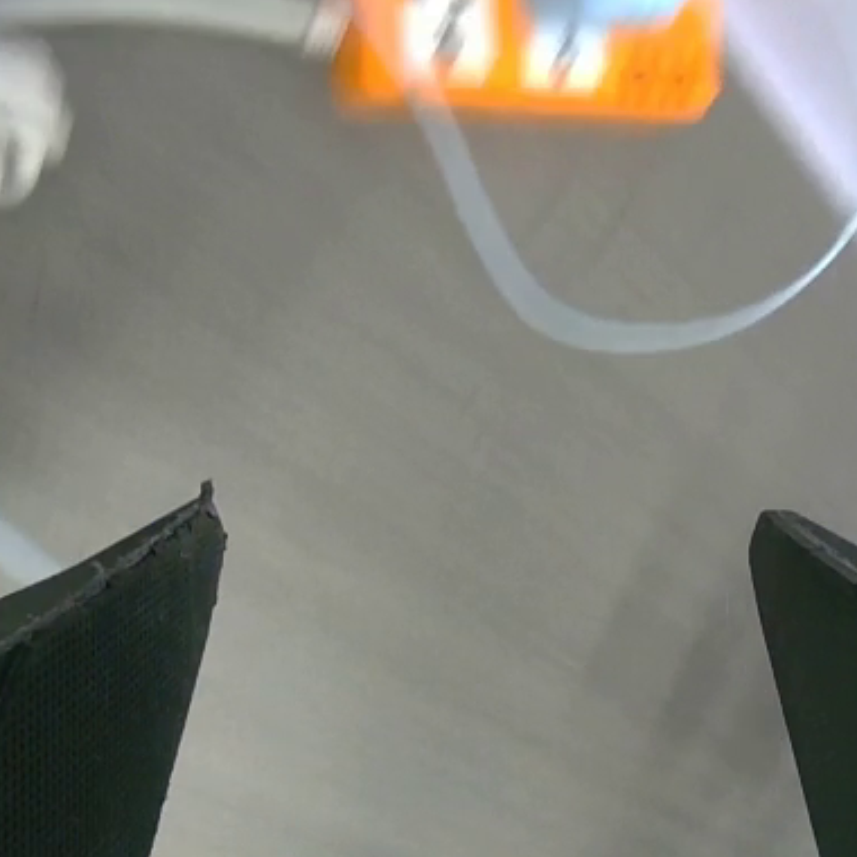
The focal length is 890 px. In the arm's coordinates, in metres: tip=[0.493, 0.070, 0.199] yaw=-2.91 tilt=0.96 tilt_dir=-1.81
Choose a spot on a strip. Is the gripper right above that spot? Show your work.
Strip: at (535, 50)
Where the gripper would land: (205, 444)
Gap right in the image ≈ 0.108 m
Gap up in the image ≈ 0.140 m
Image right, in the arm's axes = (cos(yaw), sin(yaw)) = (cos(-2.91), sin(-2.91)) = (-0.973, -0.230)
Image up, in the arm's axes = (-sin(yaw), cos(yaw)) = (0.230, -0.973)
Move = gap right · image right + gap up · image up = 0.108 · (-0.973, -0.230) + 0.140 · (0.230, -0.973) = (-0.073, -0.161) m
Goal = tip + move = (0.493, 0.070) + (-0.073, -0.161) = (0.420, -0.091) m
Distance to move = √((-0.073)² + (-0.161)²) = 0.177 m
Lined up (within 0.02 m)? 0.177 ≥ 0.02, so no
